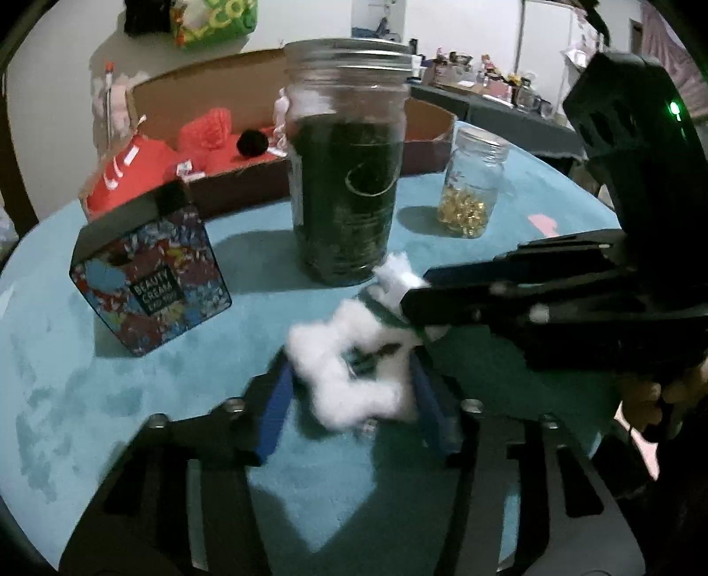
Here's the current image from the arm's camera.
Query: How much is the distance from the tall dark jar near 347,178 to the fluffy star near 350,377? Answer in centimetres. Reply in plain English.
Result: The fluffy star near 350,377 lies at a distance from the tall dark jar near 347,178 of about 8.2 cm.
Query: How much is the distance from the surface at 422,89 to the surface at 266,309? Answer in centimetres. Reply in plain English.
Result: The surface at 266,309 lies at a distance from the surface at 422,89 of about 103.4 cm.
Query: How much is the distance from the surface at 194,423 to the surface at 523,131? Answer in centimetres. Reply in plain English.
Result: The surface at 523,131 lies at a distance from the surface at 194,423 of about 125.7 cm.
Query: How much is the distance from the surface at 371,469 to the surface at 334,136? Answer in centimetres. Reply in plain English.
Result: The surface at 334,136 lies at a distance from the surface at 371,469 of about 13.2 cm.
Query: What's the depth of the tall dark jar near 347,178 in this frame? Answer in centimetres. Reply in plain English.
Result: From where the picture was taken, the tall dark jar near 347,178 is about 11.0 cm away.
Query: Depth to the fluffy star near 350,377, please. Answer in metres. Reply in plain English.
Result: The depth of the fluffy star near 350,377 is 0.107 m.
